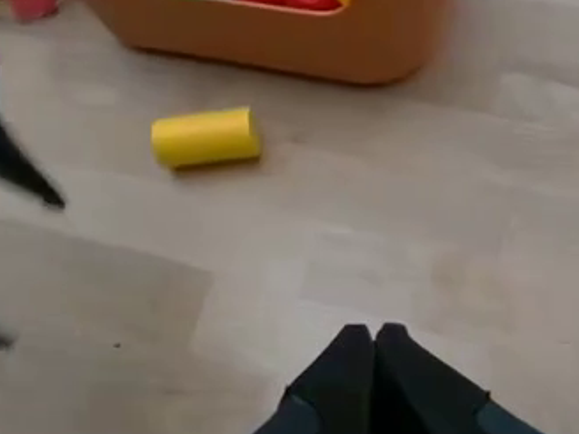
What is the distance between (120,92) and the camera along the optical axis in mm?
410

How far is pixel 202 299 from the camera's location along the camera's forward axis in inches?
13.06

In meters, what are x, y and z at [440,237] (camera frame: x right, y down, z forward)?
(0.087, 0.012, 0.323)

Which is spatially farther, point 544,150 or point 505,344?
point 544,150

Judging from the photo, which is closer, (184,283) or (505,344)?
(505,344)

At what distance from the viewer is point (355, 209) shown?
340 mm

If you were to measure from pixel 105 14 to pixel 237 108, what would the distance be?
10.3cm

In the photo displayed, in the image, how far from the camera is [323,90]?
38.1cm

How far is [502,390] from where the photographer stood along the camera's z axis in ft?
0.922

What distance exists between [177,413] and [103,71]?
9.84 inches

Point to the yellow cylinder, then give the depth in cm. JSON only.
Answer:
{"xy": [207, 140], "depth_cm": 35.2}

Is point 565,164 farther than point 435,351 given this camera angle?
Yes

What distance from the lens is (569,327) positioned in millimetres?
288

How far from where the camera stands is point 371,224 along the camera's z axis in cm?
33.3

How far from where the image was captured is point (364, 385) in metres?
0.075

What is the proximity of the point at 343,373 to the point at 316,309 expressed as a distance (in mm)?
240

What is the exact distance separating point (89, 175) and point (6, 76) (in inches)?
4.76

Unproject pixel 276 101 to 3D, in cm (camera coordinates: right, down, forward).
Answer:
(-0.8, -7.6, 38.4)
